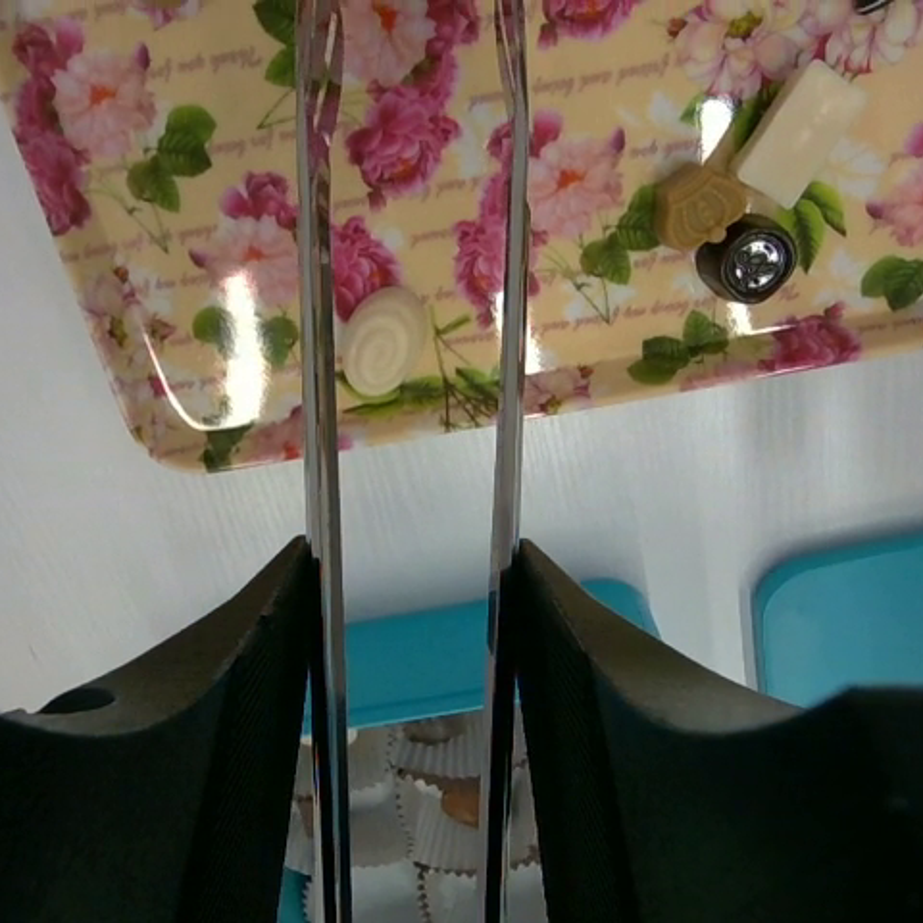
Q: Along the line the hand is pointing, how far ahead of the fingertips does the flowery tray seen at x=150, y=110 lie?
A. 16 centimeters B. 2 centimeters C. 4 centimeters D. 8 centimeters
A: A
Q: For the flowery tray seen at x=150, y=110, what's the left/right correction for the gripper?
A. 8 centimeters left B. 8 centimeters right
A: A
